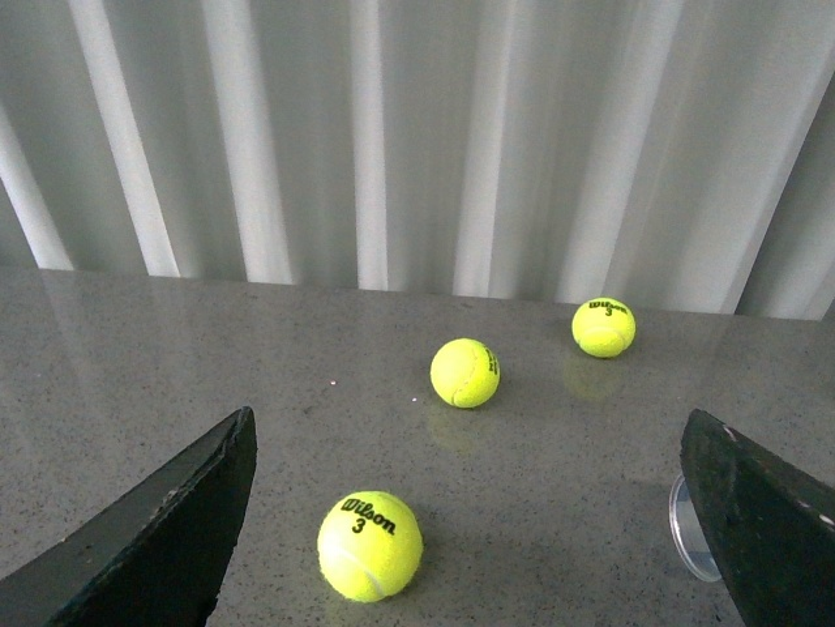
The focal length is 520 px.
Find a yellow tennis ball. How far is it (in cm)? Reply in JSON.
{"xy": [369, 545], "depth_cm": 32.4}
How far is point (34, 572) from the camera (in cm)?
6.1
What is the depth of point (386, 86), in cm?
57.1
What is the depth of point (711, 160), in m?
0.616
